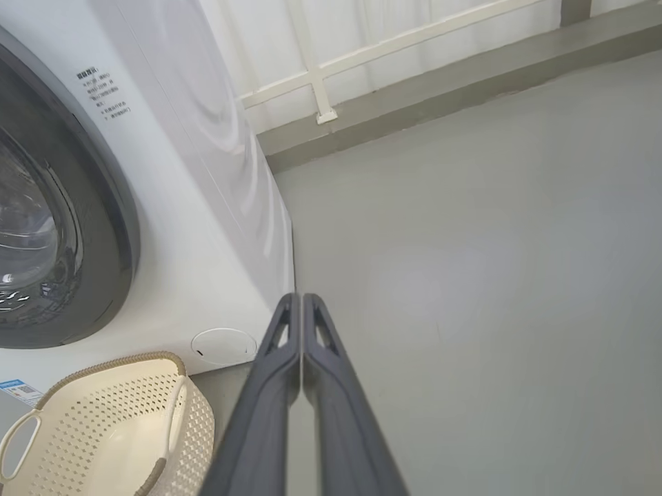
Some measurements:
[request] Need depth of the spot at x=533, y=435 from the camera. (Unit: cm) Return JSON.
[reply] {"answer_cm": 39.0}
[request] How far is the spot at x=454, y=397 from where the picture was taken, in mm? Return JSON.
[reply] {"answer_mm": 444}
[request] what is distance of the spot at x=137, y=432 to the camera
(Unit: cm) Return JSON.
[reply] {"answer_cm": 54.4}
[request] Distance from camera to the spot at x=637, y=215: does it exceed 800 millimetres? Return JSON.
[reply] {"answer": false}
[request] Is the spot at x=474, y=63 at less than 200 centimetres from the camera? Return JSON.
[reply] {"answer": true}
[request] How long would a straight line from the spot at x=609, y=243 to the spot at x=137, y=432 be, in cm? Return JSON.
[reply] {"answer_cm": 81.5}
